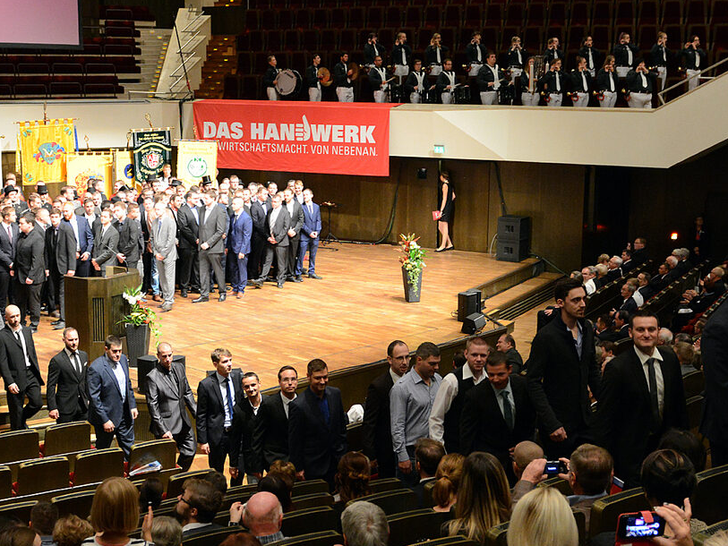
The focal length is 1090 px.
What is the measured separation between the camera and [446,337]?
1150 cm

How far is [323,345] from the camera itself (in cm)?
1102

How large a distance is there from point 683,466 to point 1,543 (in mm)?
2366

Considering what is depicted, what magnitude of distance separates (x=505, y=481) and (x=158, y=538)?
4.56 feet

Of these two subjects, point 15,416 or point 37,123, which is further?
point 37,123

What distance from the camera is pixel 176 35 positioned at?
2009 cm

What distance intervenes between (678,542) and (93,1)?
19317 millimetres

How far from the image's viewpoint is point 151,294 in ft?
43.7

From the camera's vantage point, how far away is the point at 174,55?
19.8 meters

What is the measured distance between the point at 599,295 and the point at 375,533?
29.0 feet

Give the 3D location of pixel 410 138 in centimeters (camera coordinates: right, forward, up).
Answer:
(69, 1596, 198)

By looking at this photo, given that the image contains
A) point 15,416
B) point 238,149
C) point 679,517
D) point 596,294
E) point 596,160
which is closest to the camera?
point 679,517

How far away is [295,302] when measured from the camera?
13181mm

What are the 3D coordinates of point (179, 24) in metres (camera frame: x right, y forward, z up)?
(-3.38, 20.24, 4.57)

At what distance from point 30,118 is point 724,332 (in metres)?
14.5

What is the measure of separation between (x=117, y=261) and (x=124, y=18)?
9240mm

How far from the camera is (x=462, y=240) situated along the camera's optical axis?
17.2m

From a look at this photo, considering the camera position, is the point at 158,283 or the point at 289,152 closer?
the point at 158,283

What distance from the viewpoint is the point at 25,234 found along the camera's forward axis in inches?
455

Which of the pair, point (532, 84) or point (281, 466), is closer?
point (281, 466)

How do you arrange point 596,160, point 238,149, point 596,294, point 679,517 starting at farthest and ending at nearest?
point 238,149
point 596,160
point 596,294
point 679,517

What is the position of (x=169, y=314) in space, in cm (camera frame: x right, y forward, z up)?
(-222, 1256, -48)

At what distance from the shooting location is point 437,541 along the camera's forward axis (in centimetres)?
314
